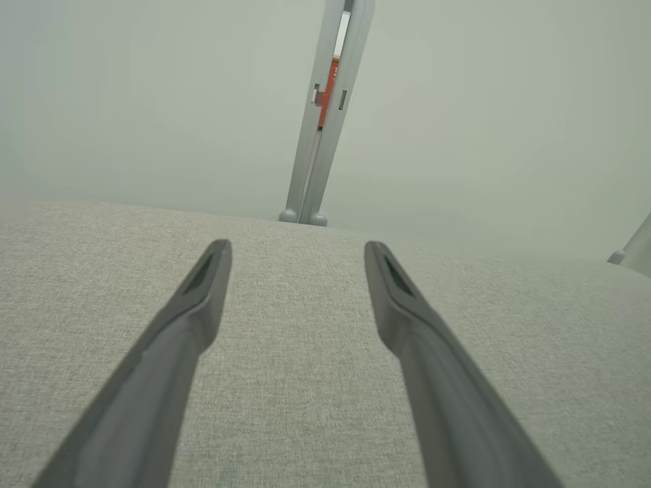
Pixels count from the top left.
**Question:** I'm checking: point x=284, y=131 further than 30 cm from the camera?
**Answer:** Yes

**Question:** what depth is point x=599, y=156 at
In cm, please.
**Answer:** Its depth is about 82.8 cm.

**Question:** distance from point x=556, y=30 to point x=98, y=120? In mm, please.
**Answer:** About 882 mm.

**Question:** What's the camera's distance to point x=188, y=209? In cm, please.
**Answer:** Roughly 68.1 cm from the viewpoint.

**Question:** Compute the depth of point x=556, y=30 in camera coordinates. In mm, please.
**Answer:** Point x=556, y=30 sits about 646 mm away.

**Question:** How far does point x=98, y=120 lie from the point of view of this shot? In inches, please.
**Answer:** 21.7 in from the camera.

